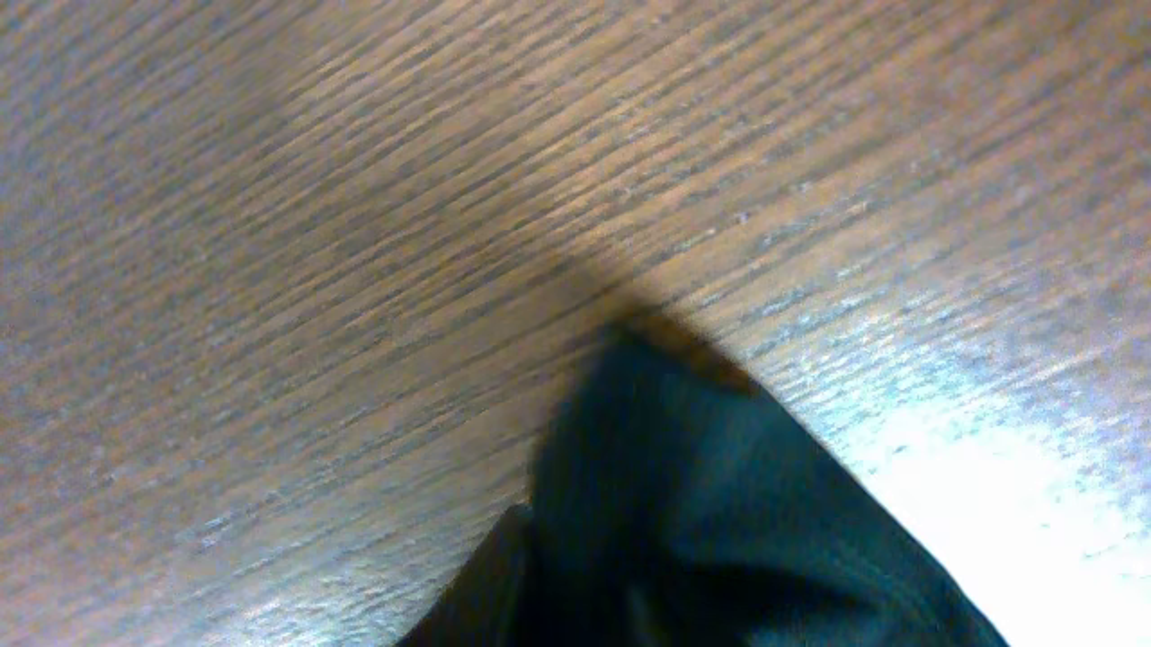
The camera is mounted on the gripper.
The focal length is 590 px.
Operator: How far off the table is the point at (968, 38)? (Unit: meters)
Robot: 0.00 m
